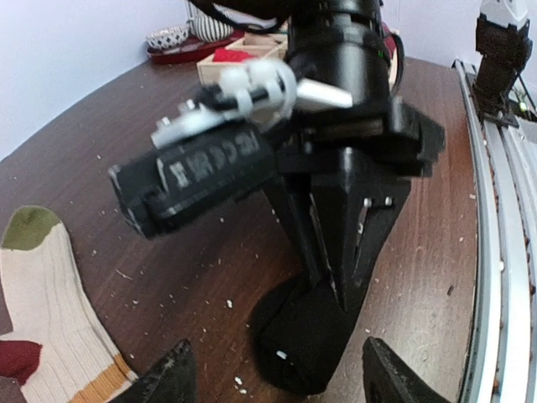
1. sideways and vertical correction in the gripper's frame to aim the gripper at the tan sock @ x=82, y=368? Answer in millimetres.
124 millimetres to the left and 60 millimetres down
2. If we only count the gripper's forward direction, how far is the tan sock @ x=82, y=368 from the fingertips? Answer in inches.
approx. 0.4 inches
